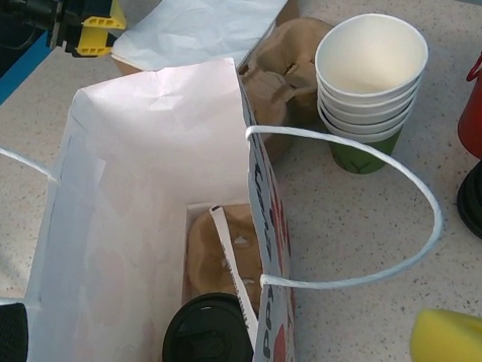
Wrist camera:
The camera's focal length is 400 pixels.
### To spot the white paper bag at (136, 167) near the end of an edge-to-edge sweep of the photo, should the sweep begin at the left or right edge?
Right.

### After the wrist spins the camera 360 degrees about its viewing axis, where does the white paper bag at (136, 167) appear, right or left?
Left.

